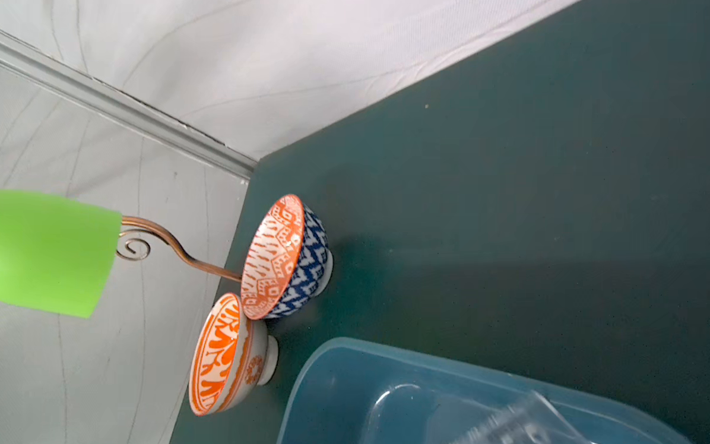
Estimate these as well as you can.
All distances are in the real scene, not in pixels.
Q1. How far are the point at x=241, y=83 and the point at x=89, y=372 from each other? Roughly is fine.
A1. about 41cm

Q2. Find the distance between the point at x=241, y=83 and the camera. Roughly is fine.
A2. about 52cm

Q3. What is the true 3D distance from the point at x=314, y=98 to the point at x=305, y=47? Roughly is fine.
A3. about 8cm

